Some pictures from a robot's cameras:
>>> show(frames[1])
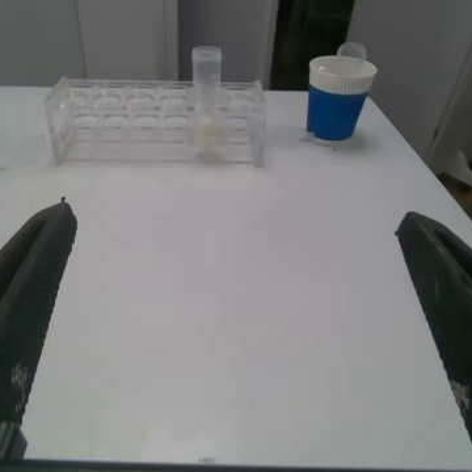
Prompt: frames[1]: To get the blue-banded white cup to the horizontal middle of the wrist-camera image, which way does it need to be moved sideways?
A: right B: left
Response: B

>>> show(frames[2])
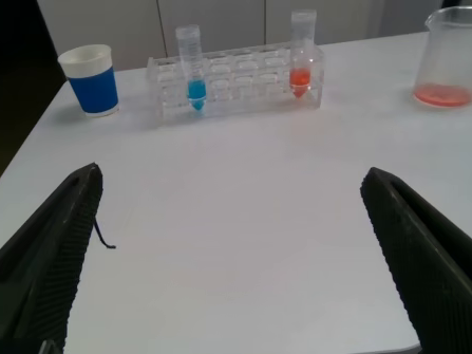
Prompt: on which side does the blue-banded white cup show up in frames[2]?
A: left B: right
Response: A

